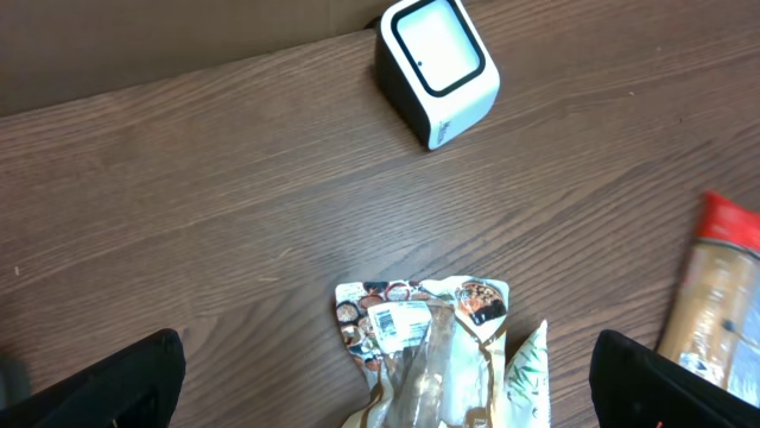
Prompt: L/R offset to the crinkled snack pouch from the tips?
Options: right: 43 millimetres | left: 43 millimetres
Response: right: 43 millimetres

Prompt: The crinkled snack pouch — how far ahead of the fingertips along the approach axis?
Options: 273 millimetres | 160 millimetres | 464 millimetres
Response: 160 millimetres

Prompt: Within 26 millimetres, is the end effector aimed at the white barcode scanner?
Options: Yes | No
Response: No

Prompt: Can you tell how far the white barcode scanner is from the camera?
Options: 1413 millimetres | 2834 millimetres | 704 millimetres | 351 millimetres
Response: 351 millimetres

